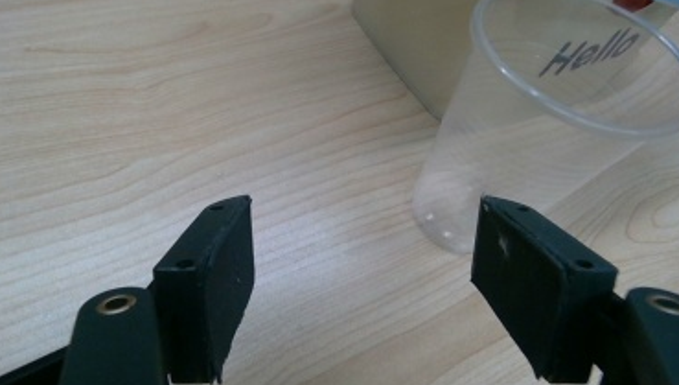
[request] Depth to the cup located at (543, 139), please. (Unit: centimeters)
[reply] 11.8 centimetres
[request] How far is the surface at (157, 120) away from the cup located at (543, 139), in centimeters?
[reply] 17.3 centimetres
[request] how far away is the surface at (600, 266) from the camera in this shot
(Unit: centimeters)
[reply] 6.9 centimetres
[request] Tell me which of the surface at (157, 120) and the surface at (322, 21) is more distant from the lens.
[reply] the surface at (322, 21)
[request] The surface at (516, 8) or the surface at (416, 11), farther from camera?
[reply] the surface at (416, 11)
